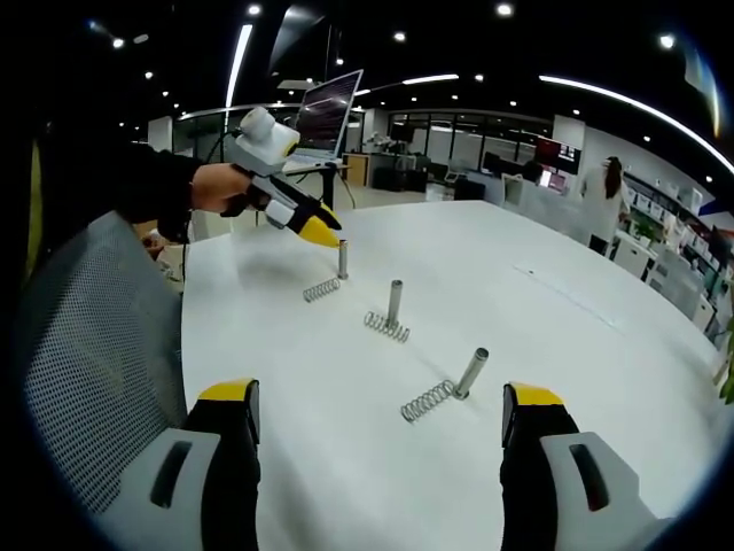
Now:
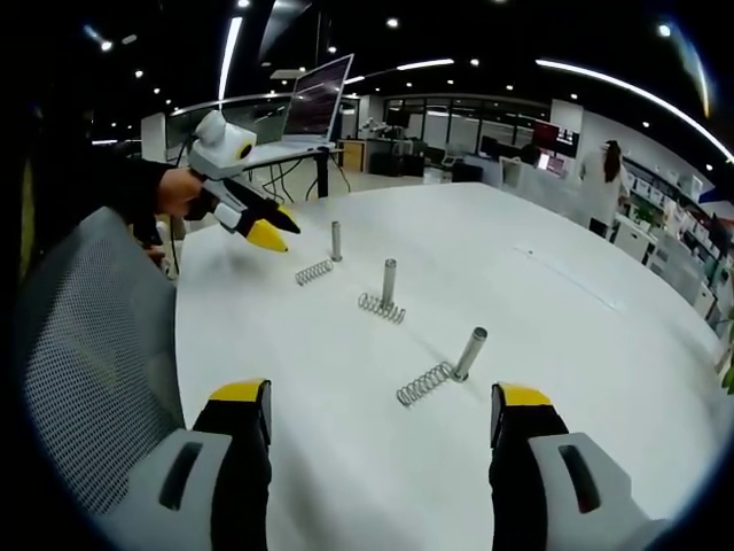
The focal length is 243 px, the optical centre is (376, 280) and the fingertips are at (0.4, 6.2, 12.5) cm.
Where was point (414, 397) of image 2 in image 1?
[417, 413]
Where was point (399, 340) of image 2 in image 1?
[403, 359]
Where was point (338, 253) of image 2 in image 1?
[345, 270]
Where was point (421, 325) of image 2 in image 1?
[424, 343]
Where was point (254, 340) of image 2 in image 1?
[259, 353]
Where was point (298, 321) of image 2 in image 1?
[305, 337]
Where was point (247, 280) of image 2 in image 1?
[253, 293]
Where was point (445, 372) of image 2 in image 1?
[447, 390]
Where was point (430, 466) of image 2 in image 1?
[432, 480]
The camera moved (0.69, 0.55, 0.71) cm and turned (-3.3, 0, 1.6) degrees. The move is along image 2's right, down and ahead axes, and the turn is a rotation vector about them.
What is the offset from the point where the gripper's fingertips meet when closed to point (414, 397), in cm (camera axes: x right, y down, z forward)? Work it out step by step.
Match in image 1: (417, 413)
Lens distortion: too large to triangulate
Depth: about 18.1 cm
Right of the camera: about 3.1 cm
Down from the camera: about 9.5 cm
Offset = (right, down, depth) - fingertips = (3.1, 9.5, 18.1) - (0.4, 6.2, 12.5) = (2.7, 3.3, 5.6) cm
Between the fingers? no
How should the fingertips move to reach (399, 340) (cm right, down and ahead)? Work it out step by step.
Match in image 1: (403, 359)
Lens distortion: small
Without the rotation = (403, 359) rotated by (3.3, 0, -1.6) degrees = (405, 343)
Disparity in x = 405 - 399 = 6 px, too small to triangulate
Depth: about 23.2 cm
Right of the camera = (x - centre x) * depth / focal length = (399 - 376) * 23.2 / 243 = 2.2 cm
Down from the camera = (y - centre y) * depth / focal length = (340 - 280) * 23.2 / 243 = 5.7 cm
Offset = (right, down, depth) - fingertips = (2.2, 5.7, 23.2) - (0.4, 6.2, 12.5) = (1.8, -0.5, 10.7) cm
Between the fingers? no
